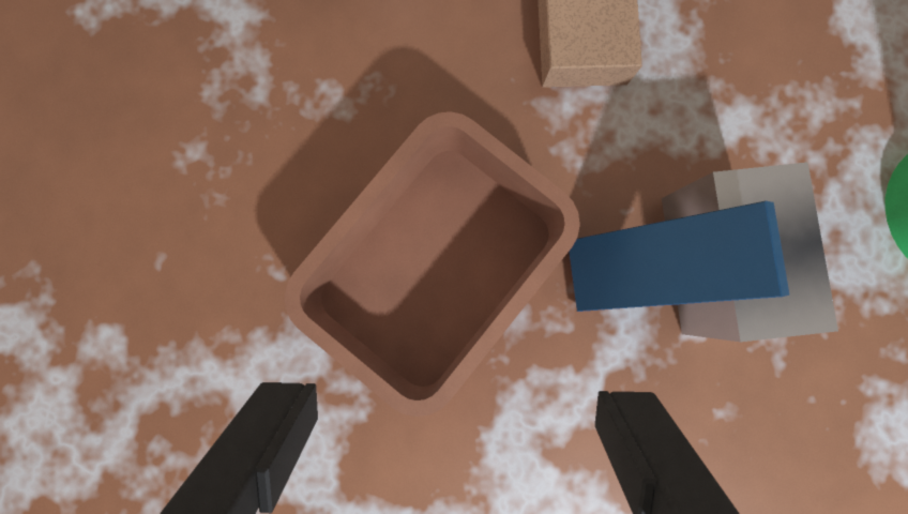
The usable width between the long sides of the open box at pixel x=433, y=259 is 0.08 m.
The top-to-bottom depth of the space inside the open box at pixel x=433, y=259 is 0.04 m.
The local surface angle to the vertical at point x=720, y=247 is 42°.
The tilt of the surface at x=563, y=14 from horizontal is 0°.
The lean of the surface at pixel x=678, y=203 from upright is 0°.
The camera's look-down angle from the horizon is 85°.
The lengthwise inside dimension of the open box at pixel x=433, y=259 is 0.12 m.
